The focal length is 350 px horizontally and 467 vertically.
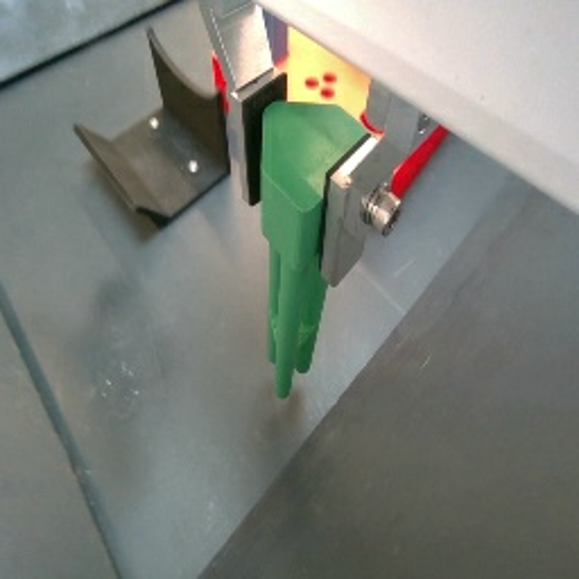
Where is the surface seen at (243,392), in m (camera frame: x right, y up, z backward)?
(-0.031, -0.060, -0.273)

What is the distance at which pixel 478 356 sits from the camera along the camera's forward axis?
207mm

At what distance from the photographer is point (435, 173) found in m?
0.377

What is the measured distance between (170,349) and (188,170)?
153mm

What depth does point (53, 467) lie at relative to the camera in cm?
23.3

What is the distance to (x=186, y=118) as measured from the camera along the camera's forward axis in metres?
0.383

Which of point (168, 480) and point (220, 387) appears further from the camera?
point (220, 387)

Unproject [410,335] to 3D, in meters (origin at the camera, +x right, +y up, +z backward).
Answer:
(0.096, -0.026, -0.265)

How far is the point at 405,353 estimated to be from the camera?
0.252m

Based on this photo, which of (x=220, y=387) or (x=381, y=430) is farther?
(x=220, y=387)

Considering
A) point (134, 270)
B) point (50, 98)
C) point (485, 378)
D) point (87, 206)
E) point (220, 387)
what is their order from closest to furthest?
point (485, 378) < point (220, 387) < point (134, 270) < point (87, 206) < point (50, 98)

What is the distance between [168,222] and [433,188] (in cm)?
27.2

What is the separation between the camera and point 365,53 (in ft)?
0.247

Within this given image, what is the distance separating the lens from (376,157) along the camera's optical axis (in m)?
0.106

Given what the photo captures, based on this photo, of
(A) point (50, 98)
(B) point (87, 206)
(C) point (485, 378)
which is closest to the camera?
(C) point (485, 378)

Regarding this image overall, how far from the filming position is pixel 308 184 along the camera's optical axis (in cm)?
11.5

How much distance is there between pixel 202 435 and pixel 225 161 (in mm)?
208

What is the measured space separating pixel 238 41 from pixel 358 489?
170mm

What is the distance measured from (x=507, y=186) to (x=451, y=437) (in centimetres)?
26.4

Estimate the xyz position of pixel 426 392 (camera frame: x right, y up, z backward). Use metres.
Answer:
(0.086, -0.047, -0.211)

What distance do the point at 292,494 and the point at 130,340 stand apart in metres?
0.165

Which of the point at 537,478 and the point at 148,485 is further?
the point at 148,485

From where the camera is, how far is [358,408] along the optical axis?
0.786 feet
